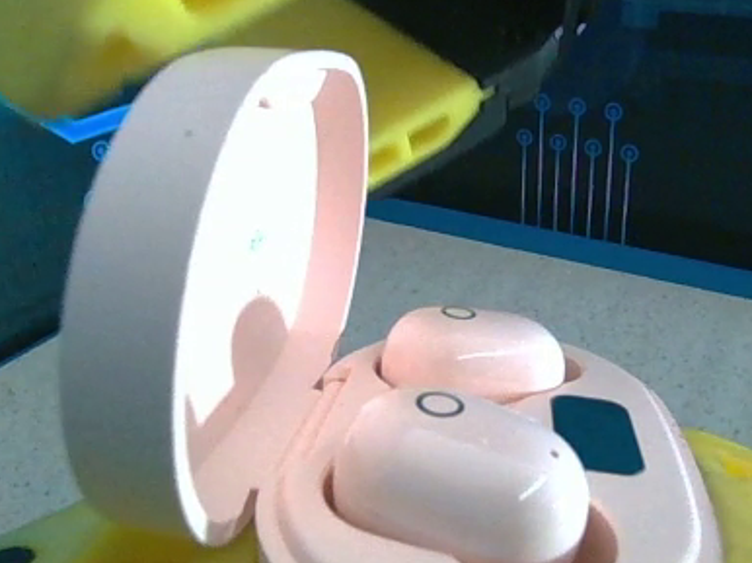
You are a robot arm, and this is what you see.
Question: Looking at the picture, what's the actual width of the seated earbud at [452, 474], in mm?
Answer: 12 mm

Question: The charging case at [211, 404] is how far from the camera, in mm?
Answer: 70 mm

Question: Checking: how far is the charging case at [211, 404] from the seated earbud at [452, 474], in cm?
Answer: 2.7 cm

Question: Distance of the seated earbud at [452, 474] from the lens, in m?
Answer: 0.056 m

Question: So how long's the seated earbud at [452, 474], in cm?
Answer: 1.9 cm

